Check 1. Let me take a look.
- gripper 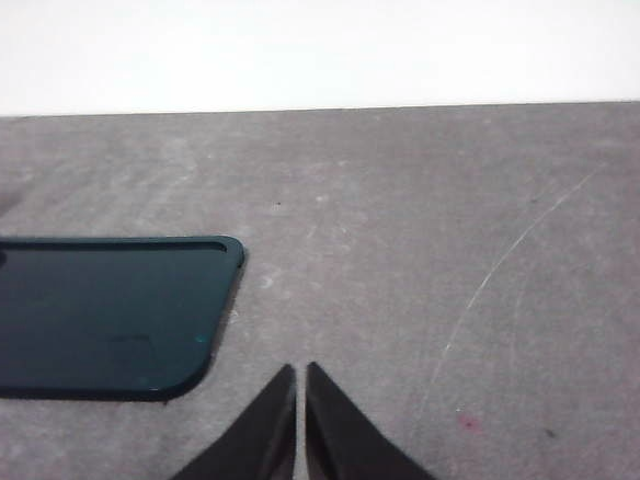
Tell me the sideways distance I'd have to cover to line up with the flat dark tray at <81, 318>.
14.4 cm left
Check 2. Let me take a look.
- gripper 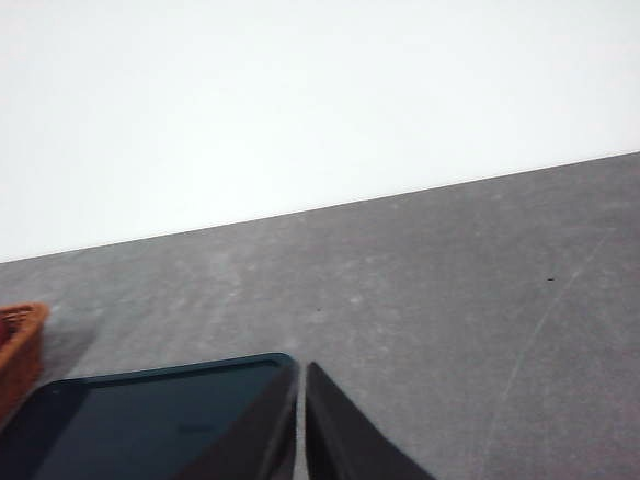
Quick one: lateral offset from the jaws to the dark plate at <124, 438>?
14.2 cm left
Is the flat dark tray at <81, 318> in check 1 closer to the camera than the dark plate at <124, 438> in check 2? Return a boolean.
true
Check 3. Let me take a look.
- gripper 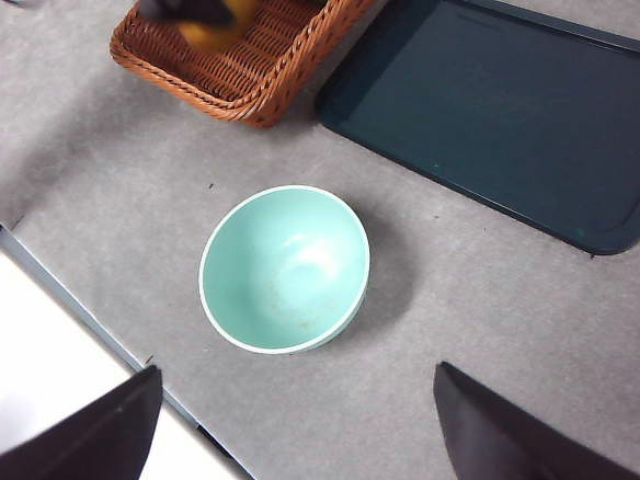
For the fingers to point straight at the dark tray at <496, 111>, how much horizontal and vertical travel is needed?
15.2 cm right and 4.2 cm up
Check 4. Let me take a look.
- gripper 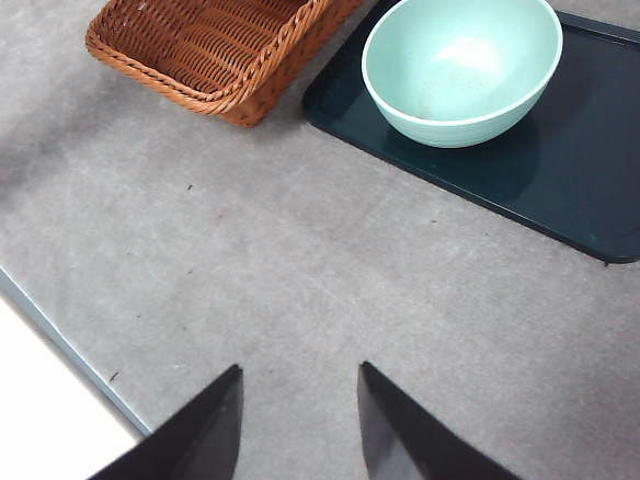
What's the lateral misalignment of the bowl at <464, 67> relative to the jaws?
12.2 cm right
